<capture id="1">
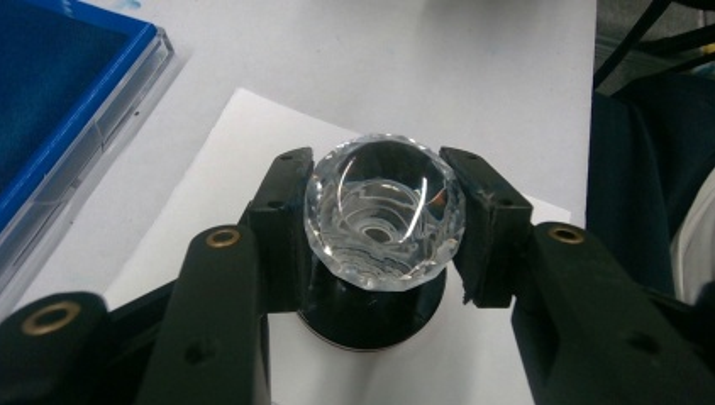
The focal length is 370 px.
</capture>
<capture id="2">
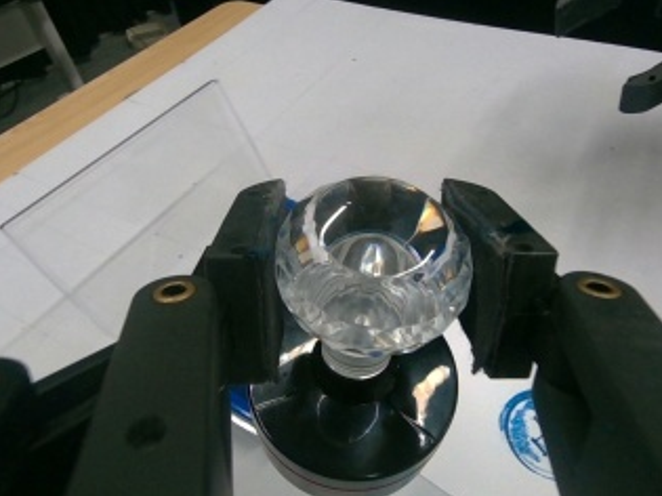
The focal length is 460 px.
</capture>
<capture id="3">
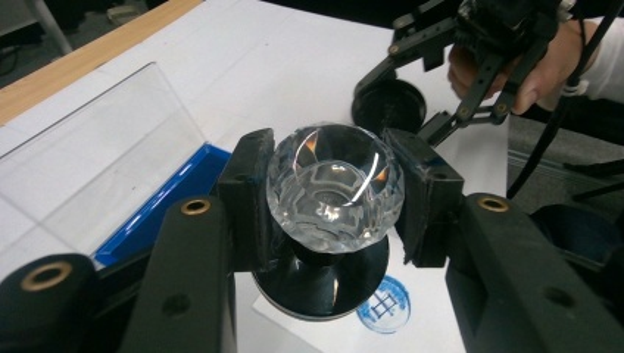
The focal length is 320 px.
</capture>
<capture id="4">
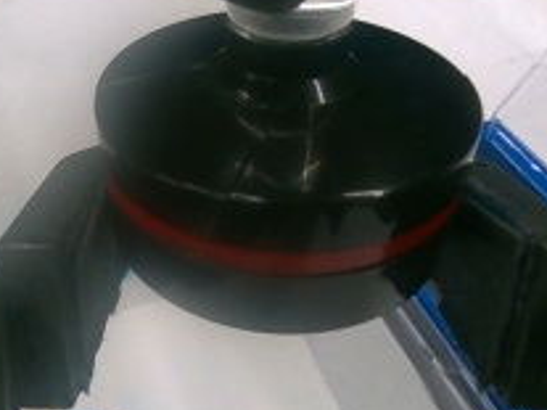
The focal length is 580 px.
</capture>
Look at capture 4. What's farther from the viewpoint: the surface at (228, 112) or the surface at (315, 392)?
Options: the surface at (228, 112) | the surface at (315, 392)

the surface at (315, 392)

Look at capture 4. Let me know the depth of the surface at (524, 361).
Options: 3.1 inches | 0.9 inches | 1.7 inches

3.1 inches

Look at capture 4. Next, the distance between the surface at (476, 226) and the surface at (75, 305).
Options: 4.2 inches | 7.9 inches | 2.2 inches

2.2 inches

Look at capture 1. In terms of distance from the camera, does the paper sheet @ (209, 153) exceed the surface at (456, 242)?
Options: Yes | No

Yes

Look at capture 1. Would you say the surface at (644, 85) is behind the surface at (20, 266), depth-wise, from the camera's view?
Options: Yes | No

Yes

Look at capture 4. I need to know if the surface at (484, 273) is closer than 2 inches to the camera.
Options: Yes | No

No

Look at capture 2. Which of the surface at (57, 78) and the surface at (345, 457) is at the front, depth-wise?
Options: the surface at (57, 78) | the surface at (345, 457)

the surface at (345, 457)

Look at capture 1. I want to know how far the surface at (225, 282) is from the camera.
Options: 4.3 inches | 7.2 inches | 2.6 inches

2.6 inches

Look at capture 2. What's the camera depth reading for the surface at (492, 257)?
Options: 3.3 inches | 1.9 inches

3.3 inches

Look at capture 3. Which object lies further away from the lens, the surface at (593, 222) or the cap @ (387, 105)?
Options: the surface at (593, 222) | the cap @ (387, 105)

the surface at (593, 222)

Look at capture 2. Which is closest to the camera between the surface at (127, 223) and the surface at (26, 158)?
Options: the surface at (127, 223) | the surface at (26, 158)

the surface at (127, 223)

